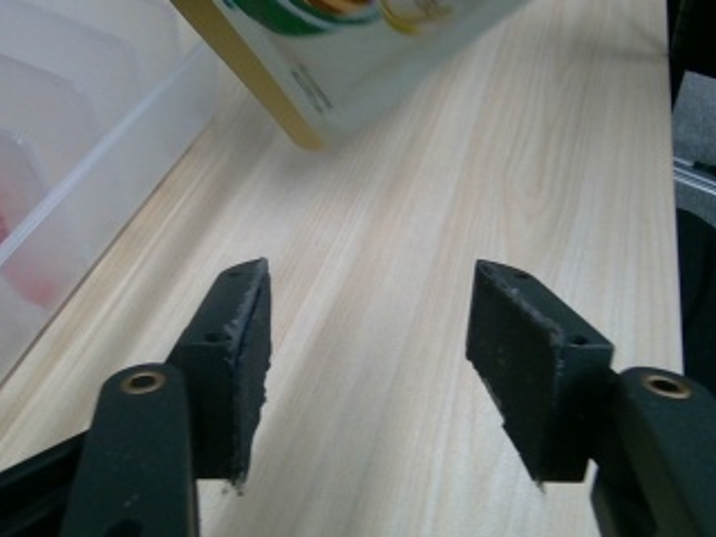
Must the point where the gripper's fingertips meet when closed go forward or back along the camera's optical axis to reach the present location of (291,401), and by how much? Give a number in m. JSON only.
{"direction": "forward", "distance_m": 0.050}

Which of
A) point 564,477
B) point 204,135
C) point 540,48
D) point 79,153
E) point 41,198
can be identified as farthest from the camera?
point 540,48

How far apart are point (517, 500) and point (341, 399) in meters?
0.066

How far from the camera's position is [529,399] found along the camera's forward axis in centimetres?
8.2

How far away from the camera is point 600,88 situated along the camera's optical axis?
0.291 m

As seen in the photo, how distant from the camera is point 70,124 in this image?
16.0cm

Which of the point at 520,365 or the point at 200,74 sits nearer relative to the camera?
the point at 520,365

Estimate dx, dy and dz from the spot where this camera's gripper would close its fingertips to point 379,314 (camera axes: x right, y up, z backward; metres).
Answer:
(0.005, -0.010, -0.074)

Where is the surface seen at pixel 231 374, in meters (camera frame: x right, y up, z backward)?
(-0.019, -0.016, -0.072)

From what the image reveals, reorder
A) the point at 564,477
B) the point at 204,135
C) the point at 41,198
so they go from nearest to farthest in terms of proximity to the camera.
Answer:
the point at 564,477
the point at 41,198
the point at 204,135

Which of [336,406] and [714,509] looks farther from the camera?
[336,406]

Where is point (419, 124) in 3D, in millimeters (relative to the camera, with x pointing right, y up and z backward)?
(31, 74, -250)

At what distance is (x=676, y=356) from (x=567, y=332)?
0.522ft

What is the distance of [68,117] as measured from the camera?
6.27 inches

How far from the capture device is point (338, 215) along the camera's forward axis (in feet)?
0.688

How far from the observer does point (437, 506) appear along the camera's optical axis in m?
0.155

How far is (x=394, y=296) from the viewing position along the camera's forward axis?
0.193m

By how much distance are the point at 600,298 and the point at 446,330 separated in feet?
0.236

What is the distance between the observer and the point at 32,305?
0.466 feet

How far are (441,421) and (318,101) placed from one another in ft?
0.393

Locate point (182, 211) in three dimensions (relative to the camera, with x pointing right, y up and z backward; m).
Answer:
(-0.073, 0.024, -0.197)

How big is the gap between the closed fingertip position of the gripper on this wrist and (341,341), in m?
0.068

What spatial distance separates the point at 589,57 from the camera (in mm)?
307

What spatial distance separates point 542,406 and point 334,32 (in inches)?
5.20

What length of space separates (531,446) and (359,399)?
0.307ft

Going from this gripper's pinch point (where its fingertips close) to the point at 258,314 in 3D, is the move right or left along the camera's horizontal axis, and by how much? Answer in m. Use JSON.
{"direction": "left", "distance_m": 0.021}

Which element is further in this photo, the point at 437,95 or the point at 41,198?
the point at 437,95
